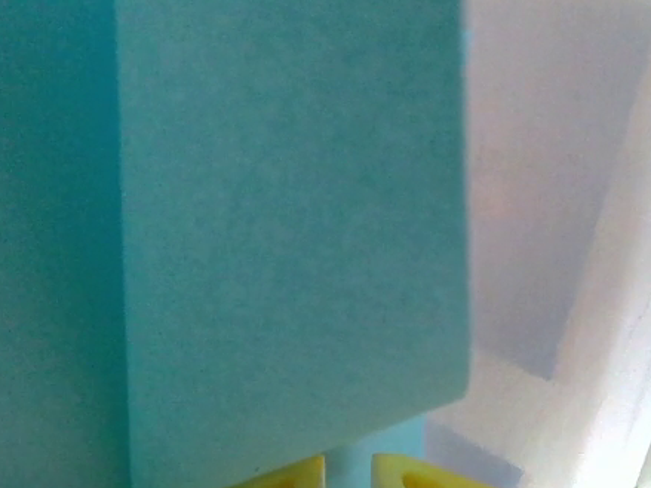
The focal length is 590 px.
The distance between the lens and point 484,338 is fourteen centimetres.
With point 407,301 set to zero depth, point 547,120 sits at three centimetres.
The camera is separated from point 117,376 by six centimetres.
Between point 328,181 and point 445,374, the lens is nearest to point 328,181.
